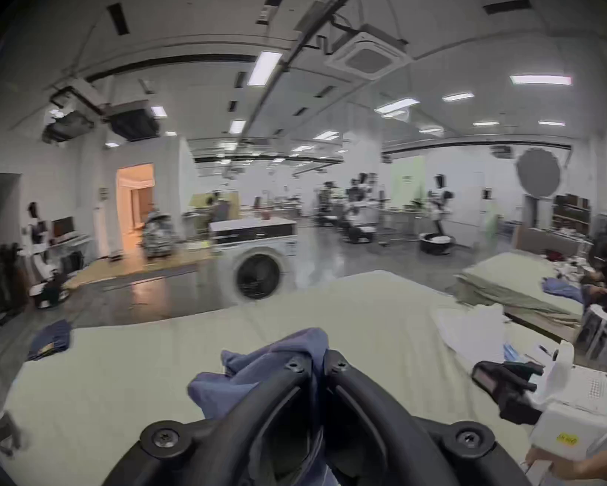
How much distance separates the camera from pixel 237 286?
144.6 cm

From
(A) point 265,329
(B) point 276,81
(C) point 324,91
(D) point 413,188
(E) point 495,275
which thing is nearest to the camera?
(A) point 265,329

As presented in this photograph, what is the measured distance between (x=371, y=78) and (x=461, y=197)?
3.115m

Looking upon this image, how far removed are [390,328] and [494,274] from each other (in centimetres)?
151.8

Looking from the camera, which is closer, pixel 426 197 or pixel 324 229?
pixel 426 197

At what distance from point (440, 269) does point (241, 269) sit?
9.771 ft

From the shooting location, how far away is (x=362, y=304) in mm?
864

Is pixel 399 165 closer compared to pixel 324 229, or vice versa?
pixel 399 165

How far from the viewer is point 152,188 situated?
500.9 cm

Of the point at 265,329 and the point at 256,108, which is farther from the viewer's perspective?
the point at 256,108

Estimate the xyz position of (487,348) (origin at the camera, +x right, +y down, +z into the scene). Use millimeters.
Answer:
(594, 333, 450)

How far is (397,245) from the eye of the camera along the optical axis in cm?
442.8

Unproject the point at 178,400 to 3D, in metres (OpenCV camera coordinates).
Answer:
(-0.328, 0.391, 0.377)

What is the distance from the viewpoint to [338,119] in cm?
685.0

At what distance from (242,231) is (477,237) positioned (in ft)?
15.696

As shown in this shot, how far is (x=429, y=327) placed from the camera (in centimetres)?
64.3

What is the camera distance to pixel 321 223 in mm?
7329

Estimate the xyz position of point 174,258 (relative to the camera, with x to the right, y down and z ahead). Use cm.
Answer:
(-77.6, 7.7, 112.2)

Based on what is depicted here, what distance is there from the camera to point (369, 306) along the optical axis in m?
0.840

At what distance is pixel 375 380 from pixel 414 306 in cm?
46.5

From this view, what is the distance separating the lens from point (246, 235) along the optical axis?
1.388 metres

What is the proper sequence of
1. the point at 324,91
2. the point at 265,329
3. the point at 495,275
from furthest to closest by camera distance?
1. the point at 324,91
2. the point at 495,275
3. the point at 265,329

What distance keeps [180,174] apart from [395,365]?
6639 mm
